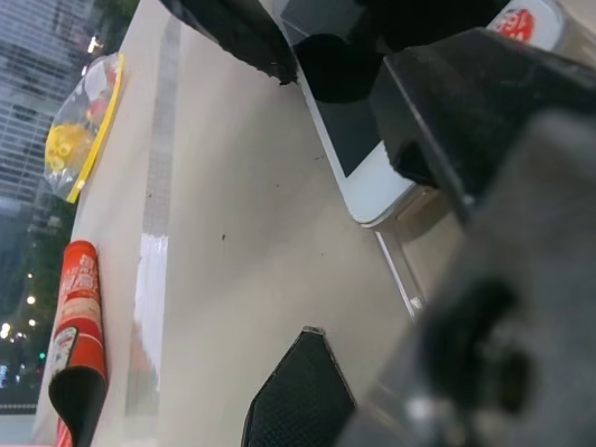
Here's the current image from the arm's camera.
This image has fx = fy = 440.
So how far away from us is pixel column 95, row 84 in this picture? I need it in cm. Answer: Maybe 51.0 cm.
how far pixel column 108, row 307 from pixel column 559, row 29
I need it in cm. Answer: 32.0 cm or so.
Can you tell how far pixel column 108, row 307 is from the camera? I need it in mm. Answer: 322 mm or so.
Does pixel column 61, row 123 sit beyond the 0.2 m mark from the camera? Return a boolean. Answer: True
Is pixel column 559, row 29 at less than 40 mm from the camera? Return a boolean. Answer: False
